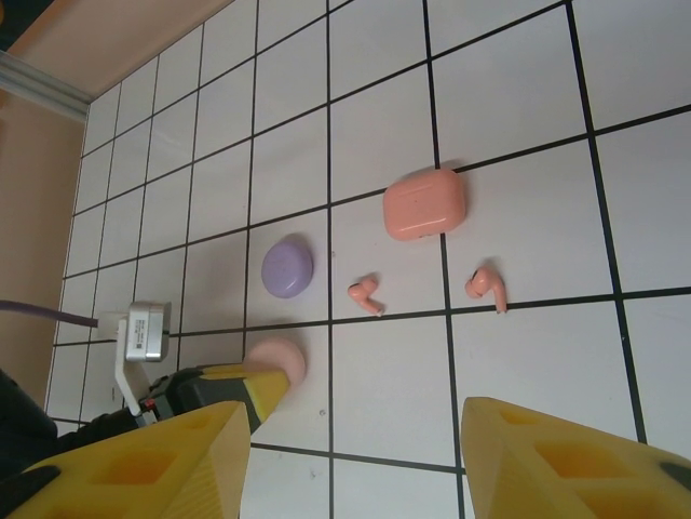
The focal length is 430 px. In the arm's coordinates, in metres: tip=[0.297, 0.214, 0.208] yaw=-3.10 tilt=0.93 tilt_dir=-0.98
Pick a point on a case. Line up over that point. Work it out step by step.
Case: pixel (423, 204)
Where the gripper would land: (547, 398)
Offset right in the picture ~ -0.056 m
Offset up in the picture ~ 0.128 m
Picture right, in the arm's axes = (cos(yaw), sin(yaw)) = (cos(-3.10), sin(-3.10)) = (-0.999, -0.042)
Picture up, in the arm's axes = (-sin(yaw), cos(yaw)) = (0.042, -0.999)
Move = offset right * picture right + offset up * picture up = -0.056 * (-0.999, -0.042) + 0.128 * (0.042, -0.999) = (0.061, -0.126) m
Goal = tip + move = (0.297, 0.214) + (0.061, -0.126) = (0.358, 0.088) m
Length of the move = sqrt(0.061**2 + (-0.126)**2) = 0.140 m
Lined up to begin with (within 0.02 m)? 0.140 >= 0.02, so no
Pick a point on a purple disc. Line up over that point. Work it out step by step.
Purple disc: pixel (288, 267)
Where the gripper would land: (547, 398)
Offset right in the picture ~ -0.181 m
Offset up in the picture ~ 0.107 m
Picture right, in the arm's axes = (cos(yaw), sin(yaw)) = (cos(-3.10), sin(-3.10)) = (-0.999, -0.042)
Picture up, in the arm's axes = (-sin(yaw), cos(yaw)) = (0.042, -0.999)
Move = offset right * picture right + offset up * picture up = -0.181 * (-0.999, -0.042) + 0.107 * (0.042, -0.999) = (0.185, -0.099) m
Goal = tip + move = (0.297, 0.214) + (0.185, -0.099) = (0.482, 0.115) m
Length of the move = sqrt(0.185**2 + (-0.099)**2) = 0.210 m
Lined up to begin with (within 0.02 m)? 0.210 >= 0.02, so no
